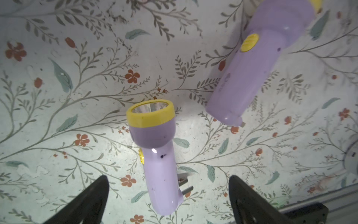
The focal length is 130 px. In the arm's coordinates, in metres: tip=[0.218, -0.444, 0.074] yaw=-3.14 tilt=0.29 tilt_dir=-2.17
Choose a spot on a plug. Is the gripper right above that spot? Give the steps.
Plug: at (187, 190)
Going straight down, the gripper lands at: (166, 159)
Offset right in the picture ≈ 0.034 m
Offset up in the picture ≈ -0.071 m
Picture right, in the arm's axes = (cos(yaw), sin(yaw)) = (cos(-3.14), sin(-3.14)) = (-1.000, -0.002)
Picture up, in the arm's axes = (-sin(yaw), cos(yaw)) = (0.002, -1.000)
Move = offset right · picture right + offset up · picture up = 0.034 · (-1.000, -0.002) + (-0.071) · (0.002, -1.000) = (-0.034, 0.071) m
New position = tip + move = (0.218, -0.444) + (-0.034, 0.071) = (0.184, -0.373) m
Length of the move = √((-0.034)² + 0.071²) = 0.079 m
Lined up (within 0.02 m)? 0.079 ≥ 0.02, so no
